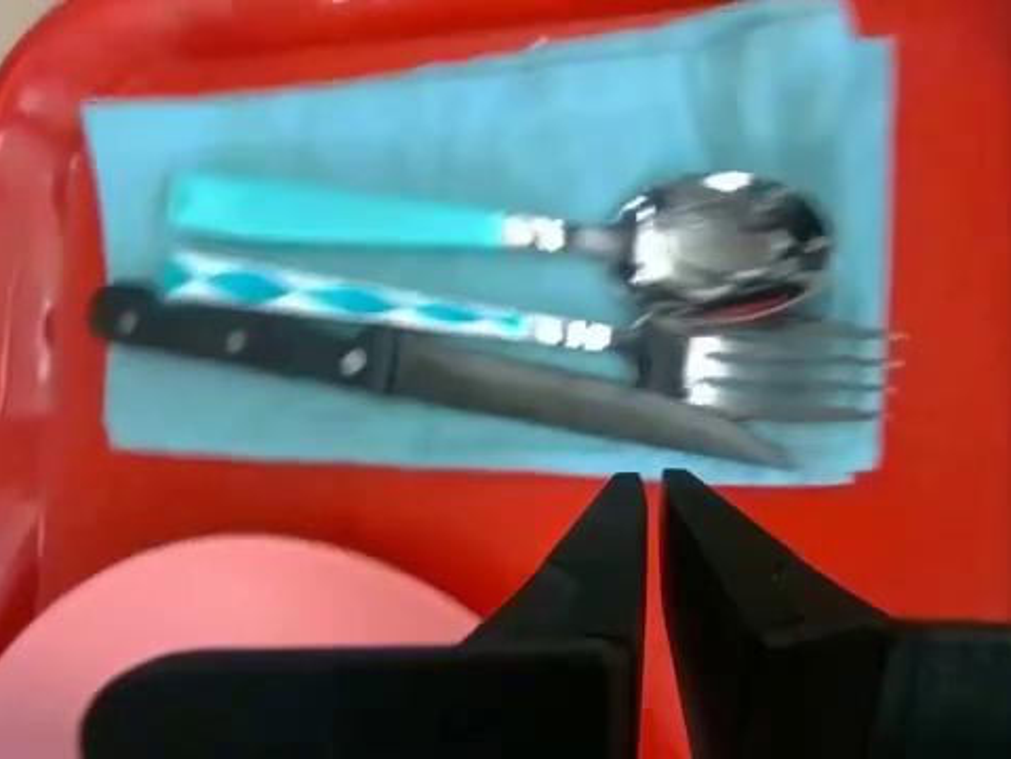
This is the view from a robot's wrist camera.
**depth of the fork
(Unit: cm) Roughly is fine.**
17 cm

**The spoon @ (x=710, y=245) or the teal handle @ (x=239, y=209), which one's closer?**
the spoon

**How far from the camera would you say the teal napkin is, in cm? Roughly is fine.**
18 cm

